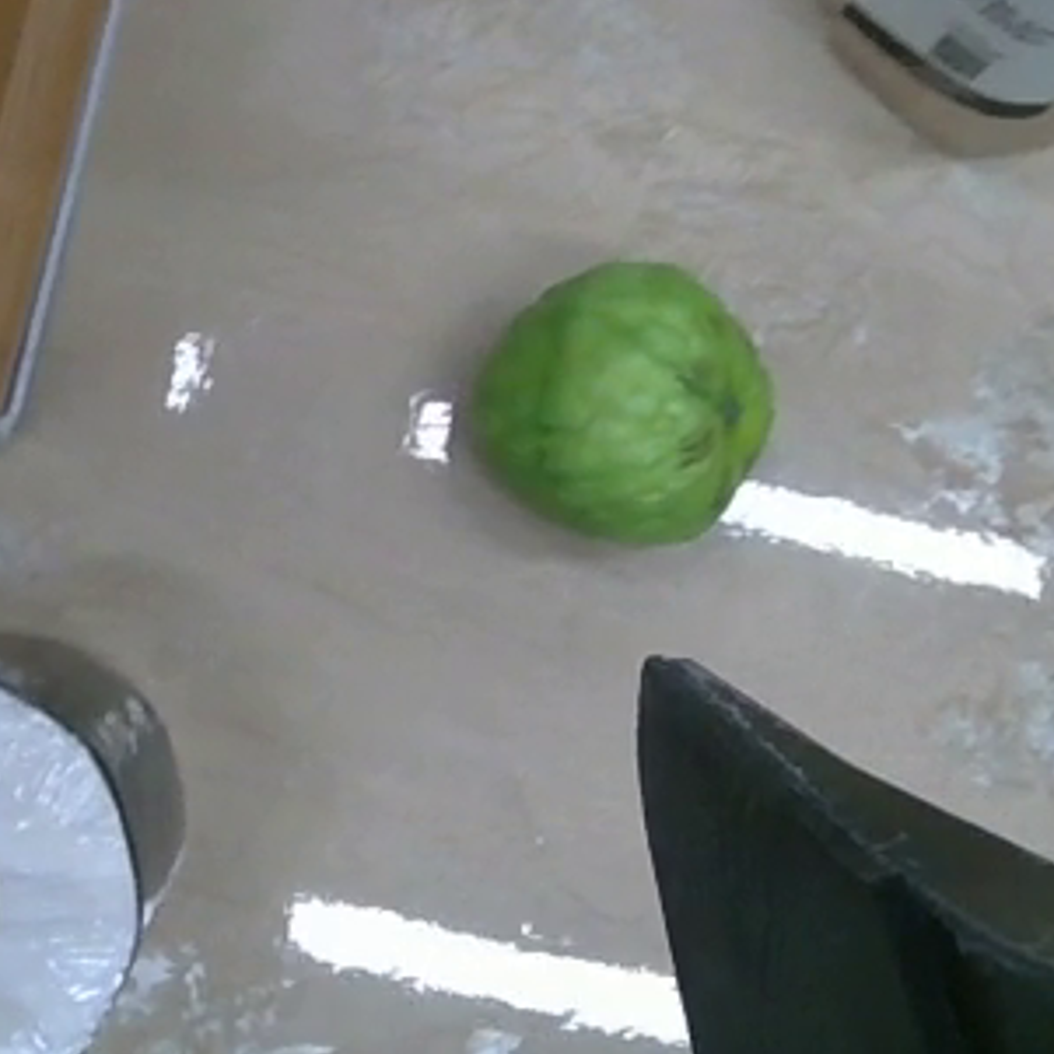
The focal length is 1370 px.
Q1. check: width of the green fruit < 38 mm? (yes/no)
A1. No.

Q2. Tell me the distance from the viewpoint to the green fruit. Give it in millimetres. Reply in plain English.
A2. Roughly 323 mm from the viewpoint.

